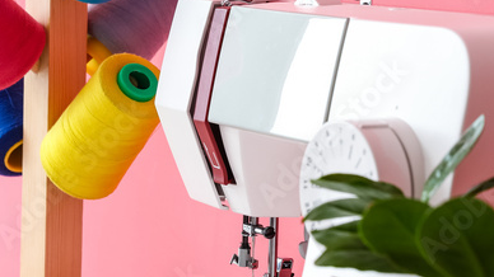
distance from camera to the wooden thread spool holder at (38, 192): 125.2 cm
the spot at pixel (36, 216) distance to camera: 125.5 cm
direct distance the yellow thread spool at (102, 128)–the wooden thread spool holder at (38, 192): 9.3 cm
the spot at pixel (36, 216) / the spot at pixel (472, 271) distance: 56.9 cm
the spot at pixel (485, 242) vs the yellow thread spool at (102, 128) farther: the yellow thread spool at (102, 128)
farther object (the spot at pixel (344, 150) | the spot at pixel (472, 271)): the spot at pixel (344, 150)
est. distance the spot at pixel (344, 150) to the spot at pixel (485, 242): 20.6 cm
